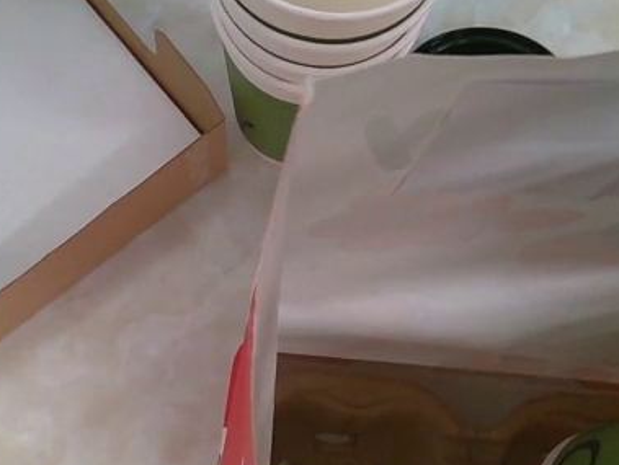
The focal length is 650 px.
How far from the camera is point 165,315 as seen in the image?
12.83 inches

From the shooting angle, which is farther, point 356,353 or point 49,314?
point 49,314

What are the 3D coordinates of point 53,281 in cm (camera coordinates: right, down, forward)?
(-12.3, 2.3, 29.7)

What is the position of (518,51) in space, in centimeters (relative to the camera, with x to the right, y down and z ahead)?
(10.8, -9.3, 35.1)

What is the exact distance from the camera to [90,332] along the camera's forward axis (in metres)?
0.319

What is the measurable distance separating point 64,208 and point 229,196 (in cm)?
8.7

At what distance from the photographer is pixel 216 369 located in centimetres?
32.0

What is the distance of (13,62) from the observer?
13.68 inches

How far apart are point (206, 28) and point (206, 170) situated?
0.098m

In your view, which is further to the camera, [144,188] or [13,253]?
[13,253]

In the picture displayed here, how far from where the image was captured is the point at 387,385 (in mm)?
290

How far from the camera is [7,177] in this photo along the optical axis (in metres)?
0.328

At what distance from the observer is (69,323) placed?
319 mm

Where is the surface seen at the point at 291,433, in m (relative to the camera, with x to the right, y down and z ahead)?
(-0.008, 0.091, 0.285)

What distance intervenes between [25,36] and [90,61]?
40 mm

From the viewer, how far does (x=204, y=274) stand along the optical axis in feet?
1.097

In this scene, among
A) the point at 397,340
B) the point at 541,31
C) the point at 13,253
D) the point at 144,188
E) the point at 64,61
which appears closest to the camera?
the point at 397,340

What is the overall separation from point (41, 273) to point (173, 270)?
0.073m

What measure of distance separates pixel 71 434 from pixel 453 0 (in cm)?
32.5

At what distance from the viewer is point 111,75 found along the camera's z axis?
352 millimetres

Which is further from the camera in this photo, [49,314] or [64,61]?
[64,61]

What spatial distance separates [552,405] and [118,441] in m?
0.204

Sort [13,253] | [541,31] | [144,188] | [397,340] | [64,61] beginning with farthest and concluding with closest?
[541,31] → [64,61] → [13,253] → [144,188] → [397,340]
